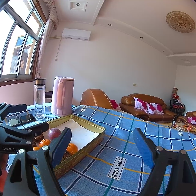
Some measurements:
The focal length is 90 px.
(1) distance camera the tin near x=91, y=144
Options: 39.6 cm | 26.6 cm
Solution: 26.6 cm
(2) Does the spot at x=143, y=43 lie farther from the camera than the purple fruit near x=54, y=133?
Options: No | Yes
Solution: Yes
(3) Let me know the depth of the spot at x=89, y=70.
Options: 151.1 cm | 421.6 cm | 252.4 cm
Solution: 252.4 cm
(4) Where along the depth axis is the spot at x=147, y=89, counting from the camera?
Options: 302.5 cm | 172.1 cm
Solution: 302.5 cm
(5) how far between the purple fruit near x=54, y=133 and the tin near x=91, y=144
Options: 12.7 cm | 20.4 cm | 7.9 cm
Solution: 12.7 cm
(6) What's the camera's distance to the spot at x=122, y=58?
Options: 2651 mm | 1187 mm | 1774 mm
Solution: 2651 mm
